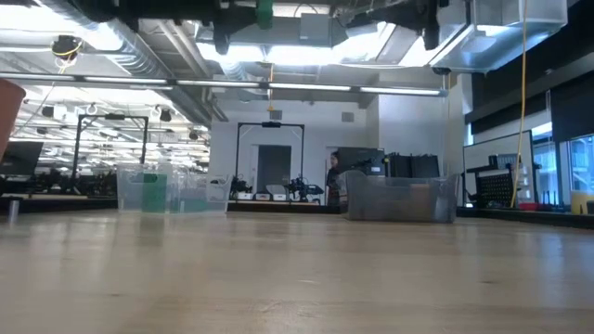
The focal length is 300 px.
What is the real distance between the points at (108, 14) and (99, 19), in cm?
1.6
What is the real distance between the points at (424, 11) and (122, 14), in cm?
42.5
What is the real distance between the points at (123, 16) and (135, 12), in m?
0.02
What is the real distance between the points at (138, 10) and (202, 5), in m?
0.09
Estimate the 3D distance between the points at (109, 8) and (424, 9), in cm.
44.9
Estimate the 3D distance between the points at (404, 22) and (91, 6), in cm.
43.6
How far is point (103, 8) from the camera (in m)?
0.43
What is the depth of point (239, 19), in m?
0.47
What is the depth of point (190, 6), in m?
0.43
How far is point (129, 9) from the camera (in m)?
0.43
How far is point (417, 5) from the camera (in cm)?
43.4
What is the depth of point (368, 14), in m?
0.44
